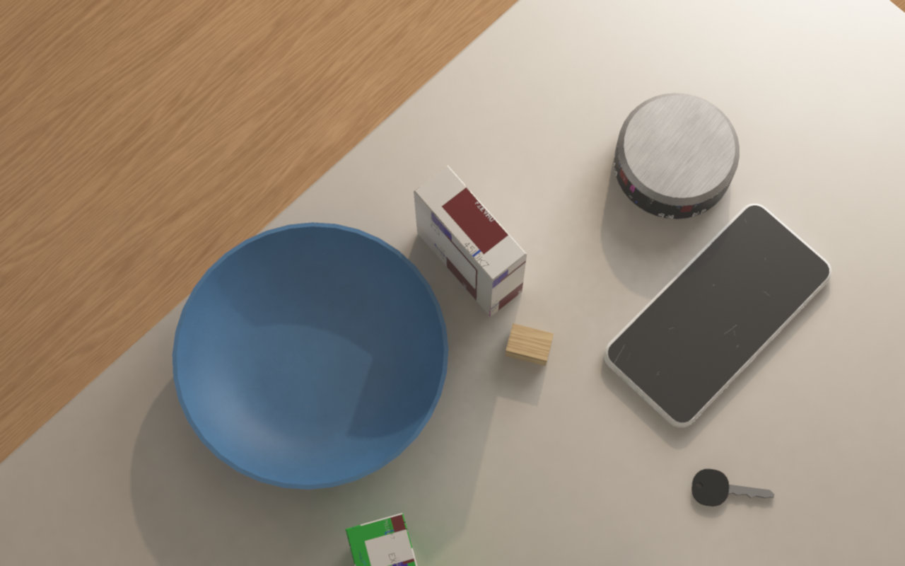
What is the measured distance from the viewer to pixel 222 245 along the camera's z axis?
174.1cm

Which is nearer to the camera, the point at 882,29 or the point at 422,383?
the point at 422,383

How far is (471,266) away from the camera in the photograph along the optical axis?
3.124 ft

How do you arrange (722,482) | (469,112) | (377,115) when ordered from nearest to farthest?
(722,482) < (469,112) < (377,115)

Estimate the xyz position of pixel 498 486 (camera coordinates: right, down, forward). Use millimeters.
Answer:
(30, 136, 971)

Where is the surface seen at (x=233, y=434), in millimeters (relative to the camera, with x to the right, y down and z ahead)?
(-145, 101, 964)

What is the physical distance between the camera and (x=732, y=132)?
1011 mm

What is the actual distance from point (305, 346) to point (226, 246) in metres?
0.767

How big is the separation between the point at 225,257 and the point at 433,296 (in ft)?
0.472

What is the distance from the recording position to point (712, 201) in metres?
1.012

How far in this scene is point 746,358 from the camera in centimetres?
98.8

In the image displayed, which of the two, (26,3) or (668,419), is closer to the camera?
(668,419)

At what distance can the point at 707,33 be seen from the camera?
107.4cm

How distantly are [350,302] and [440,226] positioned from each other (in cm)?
9.9

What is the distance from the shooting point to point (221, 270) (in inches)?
38.79

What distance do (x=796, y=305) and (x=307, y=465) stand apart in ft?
1.150

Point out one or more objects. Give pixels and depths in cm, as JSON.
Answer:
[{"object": "bowl", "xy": [310, 356], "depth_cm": 99.5}, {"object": "can", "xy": [676, 156], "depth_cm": 100.6}]

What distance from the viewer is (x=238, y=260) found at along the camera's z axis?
38.97 inches
